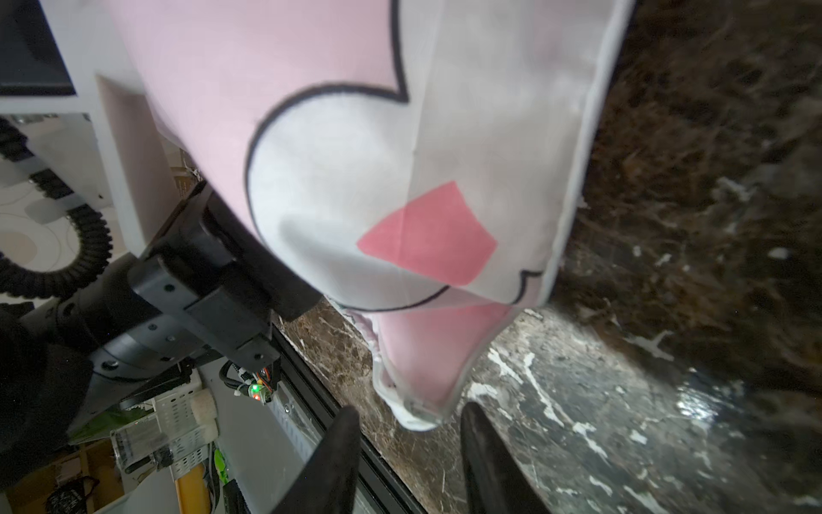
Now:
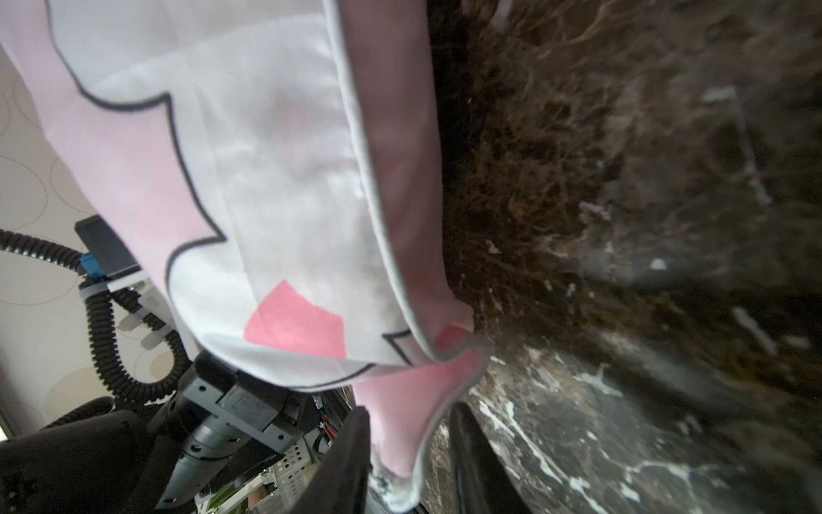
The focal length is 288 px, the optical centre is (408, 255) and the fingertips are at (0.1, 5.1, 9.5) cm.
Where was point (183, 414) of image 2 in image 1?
[93, 320]
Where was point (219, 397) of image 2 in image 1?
[191, 302]
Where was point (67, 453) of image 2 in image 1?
out of view
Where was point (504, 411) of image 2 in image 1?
[520, 361]
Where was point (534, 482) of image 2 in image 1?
[528, 424]
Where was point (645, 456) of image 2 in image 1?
[671, 410]
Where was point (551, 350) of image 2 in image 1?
[609, 312]
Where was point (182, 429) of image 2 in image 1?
[88, 339]
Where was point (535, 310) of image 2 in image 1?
[608, 272]
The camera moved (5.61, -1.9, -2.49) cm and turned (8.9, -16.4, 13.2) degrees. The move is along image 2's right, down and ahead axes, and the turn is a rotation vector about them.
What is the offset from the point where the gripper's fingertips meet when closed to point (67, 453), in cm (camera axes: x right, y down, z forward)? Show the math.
Same point in image 1: out of view, so can't triangulate
Estimated depth ~ 13.2 cm
Right of the camera ~ -15.7 cm
Down from the camera ~ 8.5 cm
Offset = (right, down, depth) - fingertips = (-15.7, 8.5, 13.2) - (0.1, 5.1, 9.5) = (-15.8, 3.4, 3.7) cm
Between the fingers? no
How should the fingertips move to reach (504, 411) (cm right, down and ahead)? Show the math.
Same point in image 1: (520, 361)
Lens distortion: small
Without the rotation = (520, 361) rotated by (-8.9, 16.4, -13.2) degrees = (679, 394)
Shift in x = 679 - 504 = 175 px
Pixels from centre = 679 - 408 = 271 px
Depth = (focal length * move right - pixels from centre * move ahead) / shift = (288 * 5.61 - 271 * (-2.49)) / 175 = (1615.68 - (-674.79)) / 175 = 2290.47 / 175 = 13.1 cm
Right of the camera ~ 4.4 cm
Down from the camera ~ 6.6 cm
Offset = (right, down, depth) - fingertips = (4.4, 6.6, 13.1) - (0.1, 5.1, 9.5) = (4.3, 1.5, 3.6) cm
Between the fingers? no
